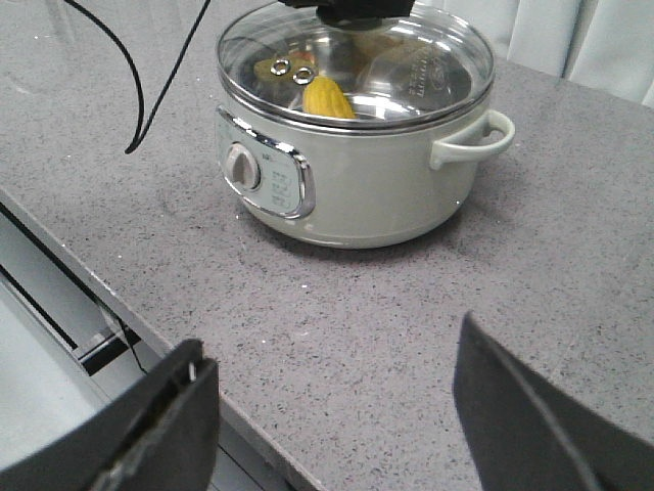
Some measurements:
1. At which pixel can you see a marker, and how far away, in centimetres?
I don't see any marker in this image.
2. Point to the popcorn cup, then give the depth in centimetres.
The camera can't see the popcorn cup from here.
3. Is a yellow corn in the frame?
yes
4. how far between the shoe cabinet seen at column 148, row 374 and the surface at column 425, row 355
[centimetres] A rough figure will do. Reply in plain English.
The camera can't see the shoe cabinet from here.
